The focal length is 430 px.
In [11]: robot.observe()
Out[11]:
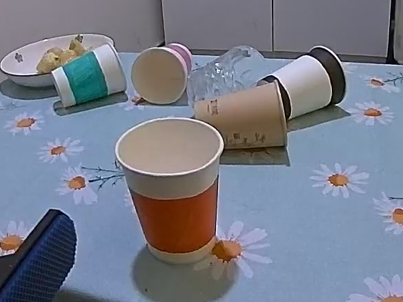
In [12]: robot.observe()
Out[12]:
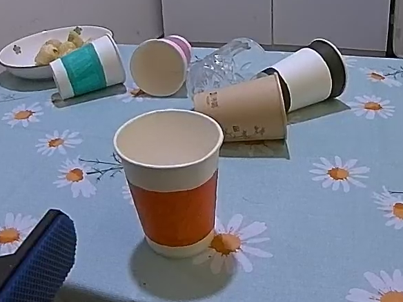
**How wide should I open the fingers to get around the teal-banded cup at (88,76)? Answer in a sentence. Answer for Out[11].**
The teal-banded cup at (88,76) is approximately 65 millimetres in width.

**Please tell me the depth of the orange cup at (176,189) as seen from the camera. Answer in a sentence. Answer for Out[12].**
Looking through the camera, the orange cup at (176,189) is about 261 millimetres away.

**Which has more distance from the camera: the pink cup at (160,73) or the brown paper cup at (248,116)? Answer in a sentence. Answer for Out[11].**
Between the pink cup at (160,73) and the brown paper cup at (248,116), the one that lies farther from the camera is the pink cup.

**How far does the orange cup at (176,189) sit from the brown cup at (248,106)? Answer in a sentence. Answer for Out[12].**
The distance separating the brown cup at (248,106) and the orange cup at (176,189) is roughly 167 millimetres.

